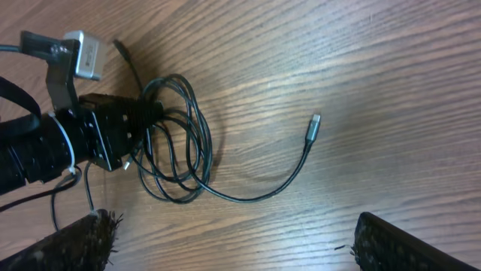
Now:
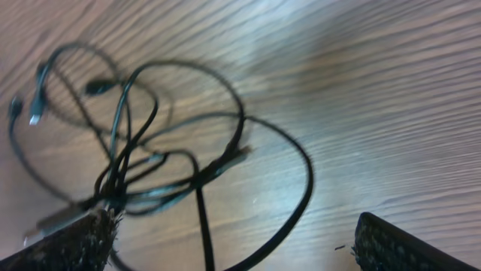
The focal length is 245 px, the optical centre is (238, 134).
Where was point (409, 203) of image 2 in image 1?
[430, 206]
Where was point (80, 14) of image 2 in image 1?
[146, 20]
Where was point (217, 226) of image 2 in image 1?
[233, 224]
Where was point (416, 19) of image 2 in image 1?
[425, 24]
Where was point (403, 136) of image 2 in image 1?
[419, 132]
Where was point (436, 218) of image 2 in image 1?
[461, 225]
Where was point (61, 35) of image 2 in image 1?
[127, 37]
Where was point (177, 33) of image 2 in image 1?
[221, 36]
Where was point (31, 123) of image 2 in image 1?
hidden
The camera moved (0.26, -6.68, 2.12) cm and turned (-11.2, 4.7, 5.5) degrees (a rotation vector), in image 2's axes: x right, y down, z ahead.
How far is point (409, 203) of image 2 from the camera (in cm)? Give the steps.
Same point in image 1: (430, 206)
Lens distortion: small
Corrected for the turn = (430, 206) rotated by (11.2, -4.7, -5.5) degrees = (398, 138)
Parallax in y = 138 - 203 = -65 px
Pixels from centre = 138 - 134 = 4 px
Depth = (focal length * move down - pixels from centre * move ahead) / parallax = (245 * (-6.68) - 4 * 2.12) / (-65) = (-1636.6 - 8.48) / (-65) = -1645.08 / (-65) = 25.3 cm
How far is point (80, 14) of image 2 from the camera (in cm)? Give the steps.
Same point in image 1: (146, 20)
Lens distortion: small
Corrected for the turn = (146, 20) rotated by (11.2, -4.7, -5.5) degrees = (94, -39)
Parallax in y = -39 - 14 = -53 px
Pixels from centre = -39 - 134 = -173 px
Depth = (focal length * move down - pixels from centre * move ahead) / parallax = (245 * (-6.68) - (-173) * 2.12) / (-53) = (-1636.6 - (-366.76)) / (-53) = -1269.84 / (-53) = 24.0 cm
